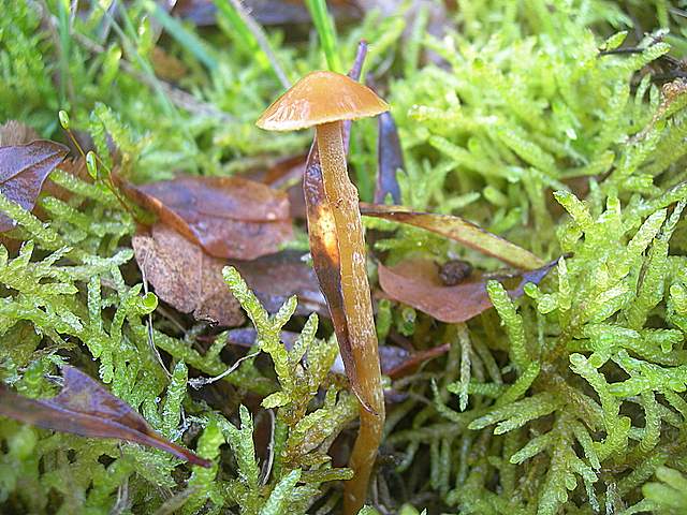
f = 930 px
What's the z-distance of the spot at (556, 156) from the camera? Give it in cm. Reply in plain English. The depth of the spot at (556, 156) is 19.6 centimeters.
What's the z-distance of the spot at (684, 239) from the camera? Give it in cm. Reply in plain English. The depth of the spot at (684, 239) is 17.0 centimeters.
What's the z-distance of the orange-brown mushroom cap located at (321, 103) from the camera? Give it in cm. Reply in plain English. The depth of the orange-brown mushroom cap located at (321, 103) is 13.8 centimeters.
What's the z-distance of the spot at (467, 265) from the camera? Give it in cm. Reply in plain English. The depth of the spot at (467, 265) is 18.1 centimeters.
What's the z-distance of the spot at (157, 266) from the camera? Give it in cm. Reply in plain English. The depth of the spot at (157, 266) is 17.2 centimeters.
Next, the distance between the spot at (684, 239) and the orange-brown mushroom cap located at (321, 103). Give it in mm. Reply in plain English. Taking depth into account, the spot at (684, 239) and the orange-brown mushroom cap located at (321, 103) are 76 millimeters apart.
